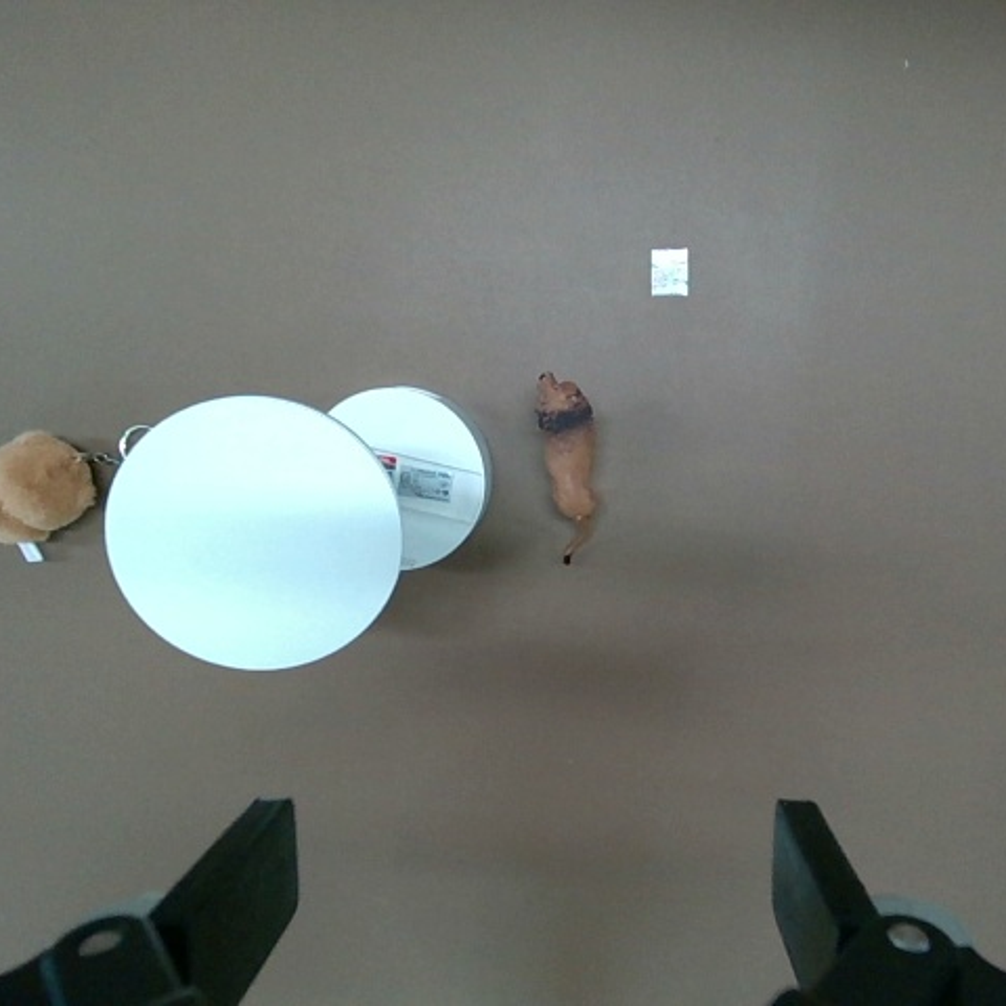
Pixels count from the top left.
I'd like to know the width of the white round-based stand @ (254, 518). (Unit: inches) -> 4.7 inches.
